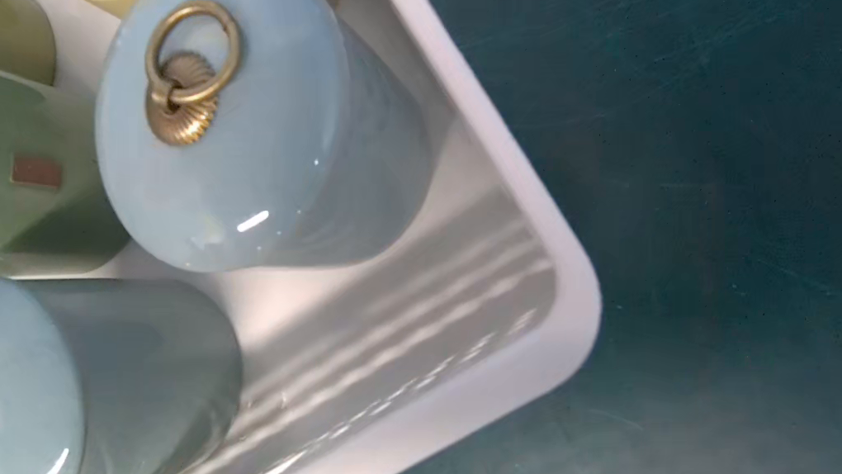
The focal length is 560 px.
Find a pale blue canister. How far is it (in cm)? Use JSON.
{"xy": [248, 113], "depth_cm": 14.2}
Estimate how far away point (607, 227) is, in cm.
18.9
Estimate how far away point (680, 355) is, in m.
0.18
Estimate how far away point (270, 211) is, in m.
0.14
